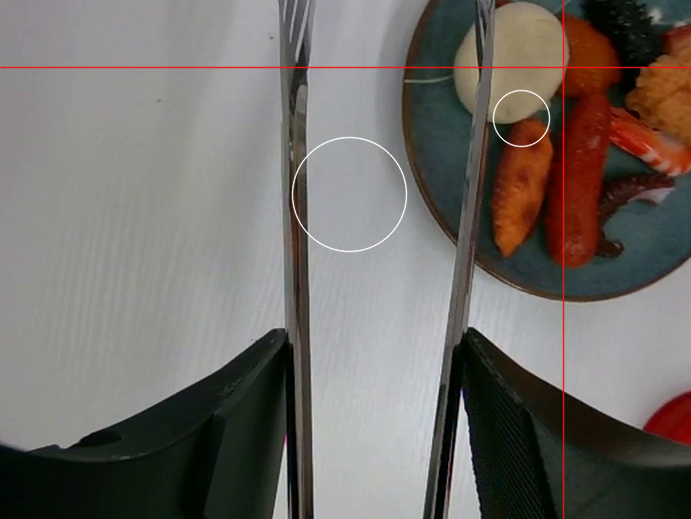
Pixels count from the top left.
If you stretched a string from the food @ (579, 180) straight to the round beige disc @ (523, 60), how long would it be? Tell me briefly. Best guess: 0.071 metres.
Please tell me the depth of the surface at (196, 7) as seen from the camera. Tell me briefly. Estimated at 0.282 metres.
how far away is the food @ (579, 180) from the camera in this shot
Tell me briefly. That's 0.277 metres.
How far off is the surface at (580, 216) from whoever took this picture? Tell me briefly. I'd say 0.276 metres.
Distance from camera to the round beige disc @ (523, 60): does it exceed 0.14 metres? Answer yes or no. Yes
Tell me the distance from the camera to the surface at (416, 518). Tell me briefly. It's roughly 0.310 metres from the lens.
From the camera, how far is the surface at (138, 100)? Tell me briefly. I'd say 0.281 metres.
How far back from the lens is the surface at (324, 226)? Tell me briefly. I'd estimate 0.295 metres.
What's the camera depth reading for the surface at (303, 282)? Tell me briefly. Close to 0.295 metres.
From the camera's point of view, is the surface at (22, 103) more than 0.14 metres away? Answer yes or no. Yes
